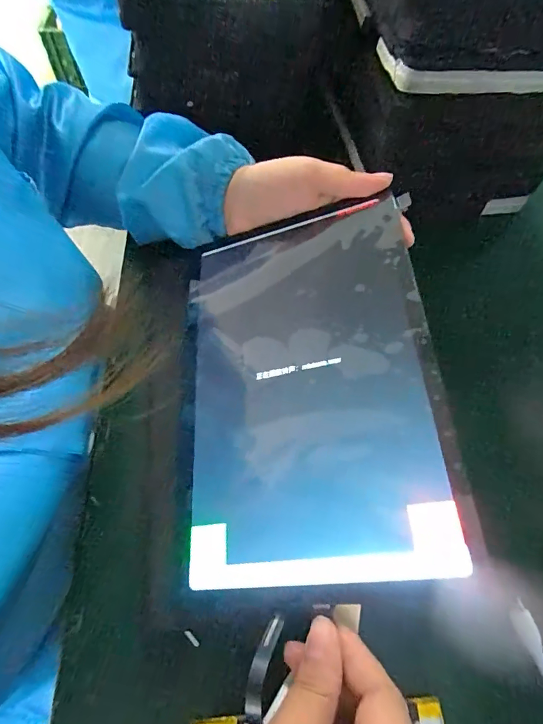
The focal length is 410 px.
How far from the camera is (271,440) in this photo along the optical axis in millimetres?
233

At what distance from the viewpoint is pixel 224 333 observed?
272mm

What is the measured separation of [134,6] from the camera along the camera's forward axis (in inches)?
12.21

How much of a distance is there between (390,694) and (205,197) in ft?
1.00

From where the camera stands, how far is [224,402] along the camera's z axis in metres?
0.25

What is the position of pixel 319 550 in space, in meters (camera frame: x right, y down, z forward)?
(0.023, 0.092, 0.199)

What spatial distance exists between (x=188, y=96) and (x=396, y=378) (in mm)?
322

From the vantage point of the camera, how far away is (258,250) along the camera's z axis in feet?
0.98

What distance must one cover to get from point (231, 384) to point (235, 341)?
30 mm

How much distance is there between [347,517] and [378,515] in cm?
1.5

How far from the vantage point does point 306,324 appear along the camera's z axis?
25.4 cm

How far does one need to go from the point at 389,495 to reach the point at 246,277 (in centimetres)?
17.3

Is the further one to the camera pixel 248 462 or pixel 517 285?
pixel 517 285

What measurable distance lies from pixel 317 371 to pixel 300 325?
34 millimetres

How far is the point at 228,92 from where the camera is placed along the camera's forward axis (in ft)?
1.18

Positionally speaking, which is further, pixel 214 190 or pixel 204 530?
pixel 214 190

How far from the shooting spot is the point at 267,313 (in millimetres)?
267

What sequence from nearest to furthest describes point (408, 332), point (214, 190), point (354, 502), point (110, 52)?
point (354, 502) → point (408, 332) → point (214, 190) → point (110, 52)

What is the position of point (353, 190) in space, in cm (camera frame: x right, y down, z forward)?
(5.6, -11.7, 27.9)

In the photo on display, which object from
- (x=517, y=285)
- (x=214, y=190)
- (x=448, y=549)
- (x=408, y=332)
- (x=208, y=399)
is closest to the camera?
(x=448, y=549)

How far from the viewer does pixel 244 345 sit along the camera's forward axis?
0.864 ft

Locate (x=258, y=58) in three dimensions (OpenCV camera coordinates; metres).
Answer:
(-0.010, -0.242, 0.326)

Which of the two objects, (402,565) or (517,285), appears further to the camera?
(517,285)
